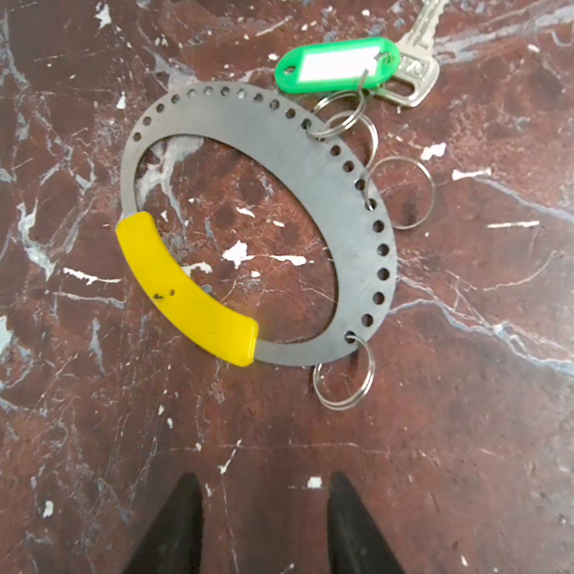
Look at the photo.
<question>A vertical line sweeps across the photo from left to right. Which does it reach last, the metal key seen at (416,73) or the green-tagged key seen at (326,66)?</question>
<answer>The metal key.</answer>
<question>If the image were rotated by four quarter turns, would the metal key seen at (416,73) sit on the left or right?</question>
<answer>Right.</answer>
